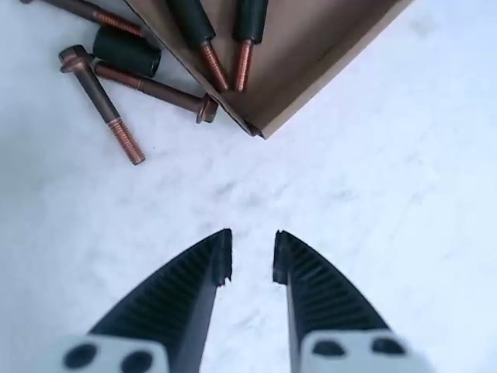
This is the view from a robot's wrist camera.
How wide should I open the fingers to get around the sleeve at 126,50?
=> 0.021 meters
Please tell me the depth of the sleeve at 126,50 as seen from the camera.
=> 0.202 meters
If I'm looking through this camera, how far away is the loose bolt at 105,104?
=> 0.211 meters
